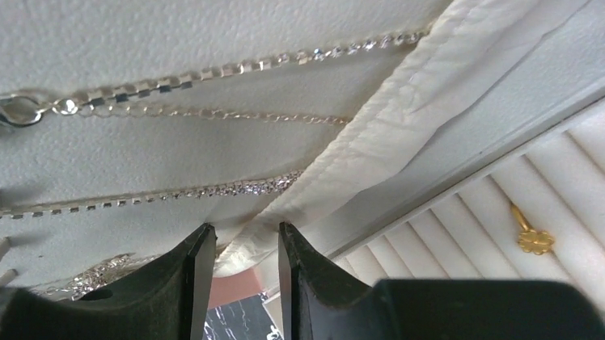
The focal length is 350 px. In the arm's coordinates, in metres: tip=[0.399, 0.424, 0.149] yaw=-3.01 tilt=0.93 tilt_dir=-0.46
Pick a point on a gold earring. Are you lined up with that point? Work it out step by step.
Gold earring: at (535, 241)
Going straight down, the gripper lands at: (250, 229)
Gap right in the image ≈ 0.089 m
Gap up in the image ≈ 0.009 m (measured in the arm's xy plane; from this camera angle, the point appears below the landing spot)
Image right, in the arm's axes = (cos(yaw), sin(yaw)) = (cos(-3.01), sin(-3.01)) = (-0.991, -0.131)
Image up, in the arm's axes = (-sin(yaw), cos(yaw)) = (0.131, -0.991)
Move = gap right × image right + gap up × image up = 0.089 × (-0.991, -0.131) + 0.009 × (0.131, -0.991) = (-0.087, -0.021) m
New position = tip + move = (0.399, 0.424) + (-0.087, -0.021) = (0.312, 0.403) m
Length of the move = √((-0.087)² + (-0.021)²) = 0.089 m
Lined up (within 0.02 m)? 0.089 ≥ 0.02, so no
